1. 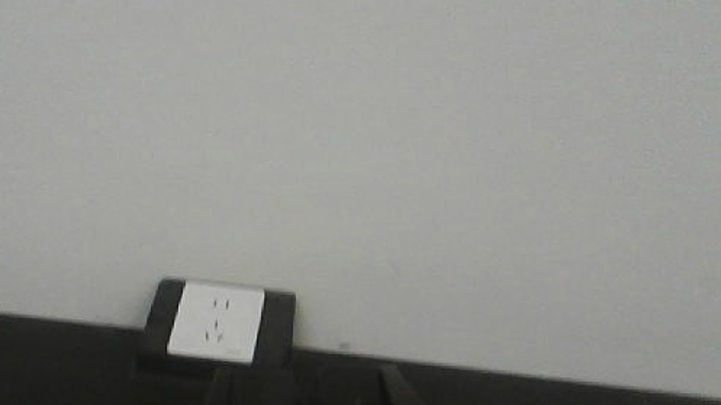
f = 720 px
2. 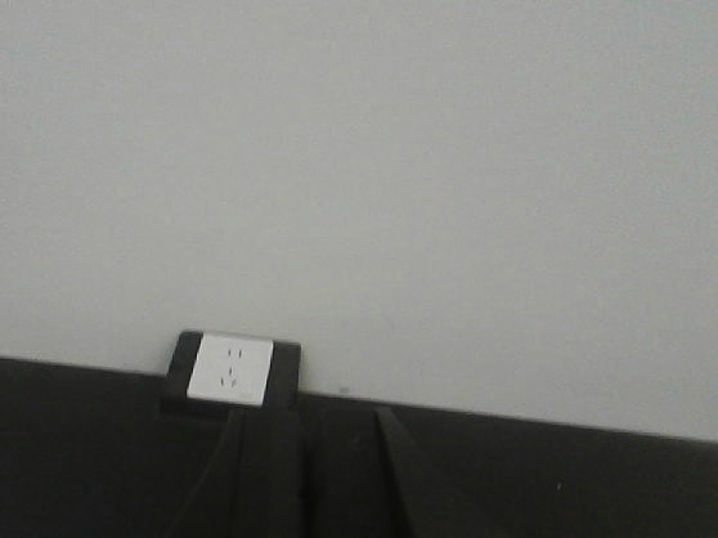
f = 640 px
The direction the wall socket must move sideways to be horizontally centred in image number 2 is right.
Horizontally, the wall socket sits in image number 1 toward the left.
